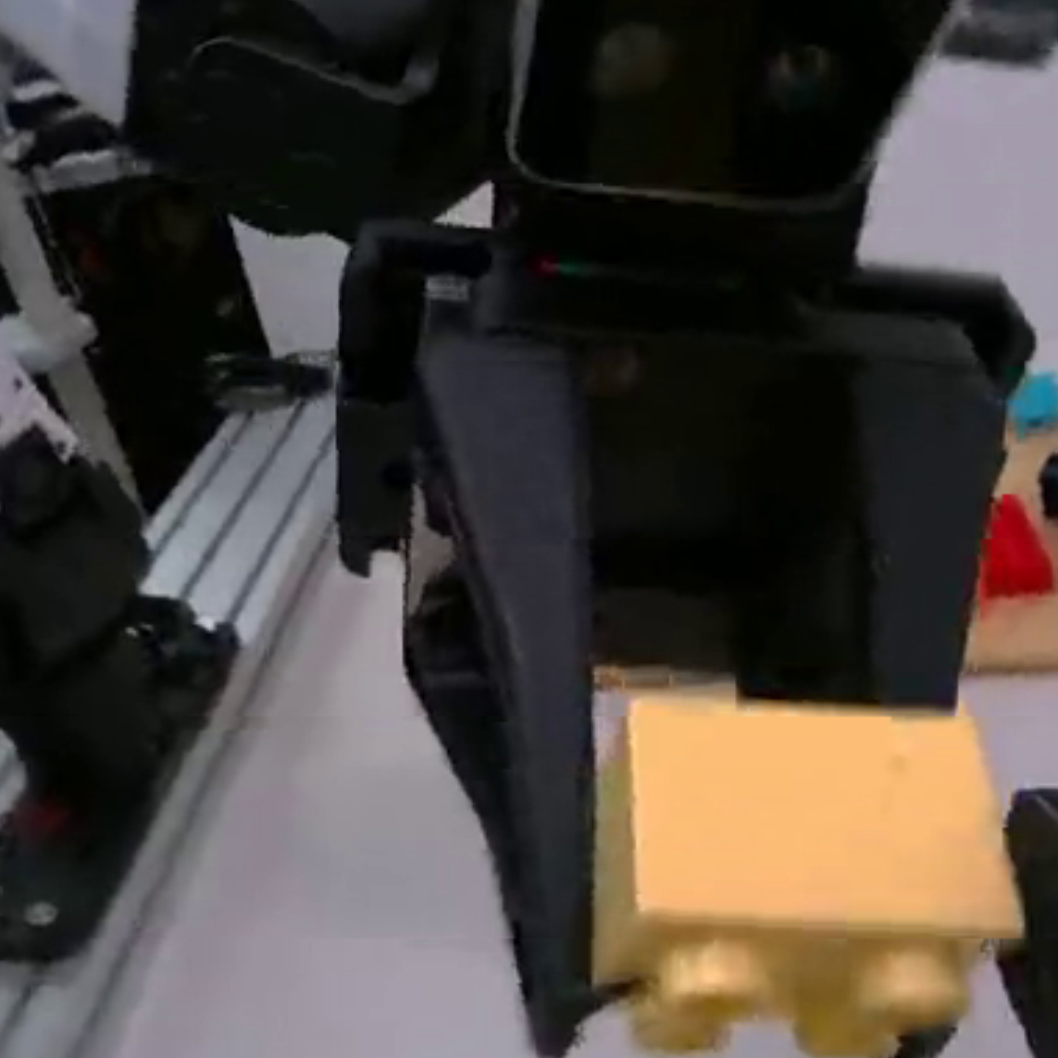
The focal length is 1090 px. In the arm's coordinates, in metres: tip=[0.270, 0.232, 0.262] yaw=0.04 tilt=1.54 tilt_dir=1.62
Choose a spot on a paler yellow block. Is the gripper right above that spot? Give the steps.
Paler yellow block: at (803, 865)
Spot straight below the gripper: (539, 969)
Offset right in the image ~ 0.025 m
Offset up in the image ~ -0.005 m (measured in the arm's xy plane; from this camera angle, the point appears above the landing spot)
Image right, in the arm's axes = (cos(yaw), sin(yaw)) = (cos(0.04), sin(0.04)) = (0.999, 0.040)
Image up, in the arm's axes = (-sin(yaw), cos(yaw)) = (-0.040, 0.999)
Move = offset right * image right + offset up * image up = 0.025 * (0.999, 0.040) + (-0.005) * (-0.040, 0.999) = (0.025, -0.004) m
Goal = tip + move = (0.270, 0.232) + (0.025, -0.004) = (0.295, 0.228) m
Distance to move = sqrt(0.025**2 + (-0.004)**2) = 0.025 m
Lined up (within 0.02 m)? 0.025 >= 0.02, so no
